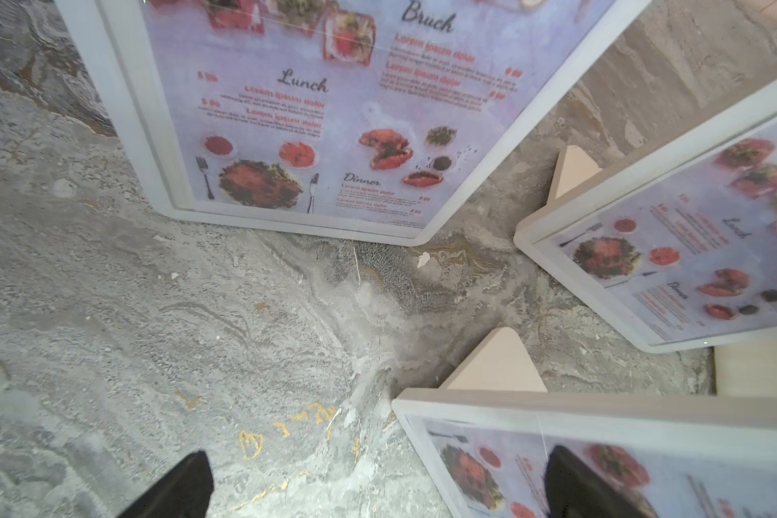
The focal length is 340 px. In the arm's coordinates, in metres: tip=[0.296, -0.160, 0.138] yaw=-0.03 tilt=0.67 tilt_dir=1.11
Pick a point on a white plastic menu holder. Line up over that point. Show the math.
White plastic menu holder: at (322, 93)
Spot straight below the gripper: (313, 383)
Error right in the image ~ -0.013 m (measured in the arm's xy plane; from this camera angle, the point appears right of the landing spot)
Error up in the image ~ 0.114 m
Image right, in the arm's axes = (cos(yaw), sin(yaw)) = (cos(-0.03), sin(-0.03)) = (1.000, -0.030)
Image up, in the arm's axes = (-sin(yaw), cos(yaw)) = (0.030, 1.000)
Move = error right * image right + error up * image up = -0.013 * (1.000, -0.030) + 0.114 * (0.030, 1.000) = (-0.010, 0.114) m
New position = tip + move = (0.296, -0.160) + (-0.010, 0.114) = (0.286, -0.046) m
Length of the move = sqrt((-0.010)**2 + 0.114**2) = 0.114 m
Lined up to begin with (within 0.02 m)? 0.114 >= 0.02, so no
